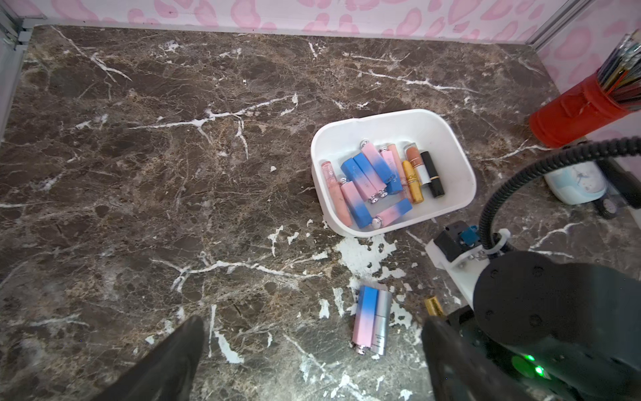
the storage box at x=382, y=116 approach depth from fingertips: 30.9 centimeters
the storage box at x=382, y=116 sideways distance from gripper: right: 10.9 centimeters
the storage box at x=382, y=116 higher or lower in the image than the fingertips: higher
